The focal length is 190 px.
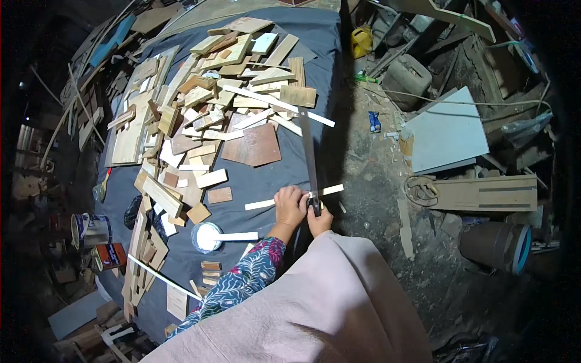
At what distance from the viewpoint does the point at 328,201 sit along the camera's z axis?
1219 millimetres

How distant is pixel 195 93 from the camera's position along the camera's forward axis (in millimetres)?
525

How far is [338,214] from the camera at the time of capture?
120.9cm

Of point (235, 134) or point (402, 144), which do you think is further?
point (402, 144)

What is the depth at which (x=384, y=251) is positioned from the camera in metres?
1.145

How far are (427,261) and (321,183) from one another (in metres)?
1.093

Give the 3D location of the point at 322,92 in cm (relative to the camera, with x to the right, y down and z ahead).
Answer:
(12.5, -29.0, 53.7)

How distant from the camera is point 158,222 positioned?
569 mm

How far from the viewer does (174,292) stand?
0.523m

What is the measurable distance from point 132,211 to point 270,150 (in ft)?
2.050

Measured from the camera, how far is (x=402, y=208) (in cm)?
112.6

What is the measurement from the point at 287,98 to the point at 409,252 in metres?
1.354

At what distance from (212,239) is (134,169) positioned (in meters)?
0.557

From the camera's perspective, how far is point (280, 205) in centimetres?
48.4

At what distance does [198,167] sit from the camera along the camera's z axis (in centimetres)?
55.4

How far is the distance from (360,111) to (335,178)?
22.33 inches

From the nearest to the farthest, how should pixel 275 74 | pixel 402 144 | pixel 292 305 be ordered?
pixel 292 305 < pixel 275 74 < pixel 402 144

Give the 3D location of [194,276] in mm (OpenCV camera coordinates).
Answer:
(-313, 326, 540)

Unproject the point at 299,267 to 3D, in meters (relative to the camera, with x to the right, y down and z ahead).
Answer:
(0.034, 0.182, 0.368)

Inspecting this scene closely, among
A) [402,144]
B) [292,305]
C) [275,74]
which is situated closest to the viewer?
[292,305]

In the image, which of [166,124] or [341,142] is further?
[341,142]

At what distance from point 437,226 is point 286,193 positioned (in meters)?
1.366
